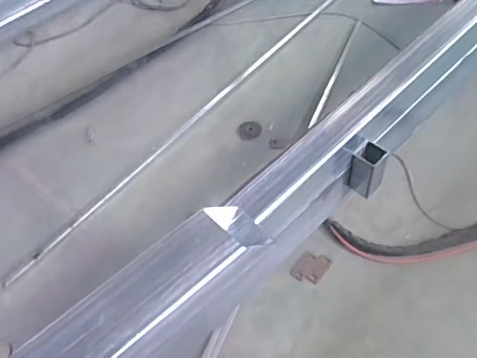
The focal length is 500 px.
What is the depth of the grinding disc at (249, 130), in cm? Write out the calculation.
Edge pixels: (236, 130), (262, 130)
Real size: about 9.1 cm
Size in the image = 262 - 236 = 26 px
Distance from the camera = focal length * real size / size in the image = 500 * 9.1 / 26 = 175.0 cm
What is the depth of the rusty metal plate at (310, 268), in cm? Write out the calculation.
Edge pixels: (320, 255), (301, 280)
Real size: about 9.2 cm
Size in the image = sqrt((320 - 301)^2 + (280 - 255)^2) = 31 px
Distance from the camera = focal length * real size / size in the image = 500 * 9.2 / 31 = 148.4 cm
